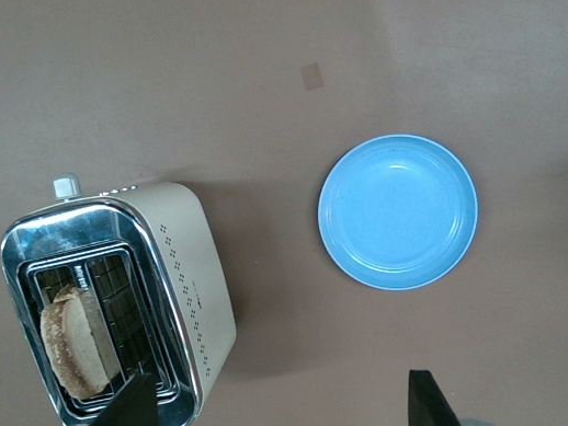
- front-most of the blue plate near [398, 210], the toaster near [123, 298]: toaster
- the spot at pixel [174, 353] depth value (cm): 41.6
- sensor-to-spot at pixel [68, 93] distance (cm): 57.1
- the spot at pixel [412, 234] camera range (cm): 54.3
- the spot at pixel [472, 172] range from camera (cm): 53.1
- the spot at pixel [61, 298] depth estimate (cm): 40.0
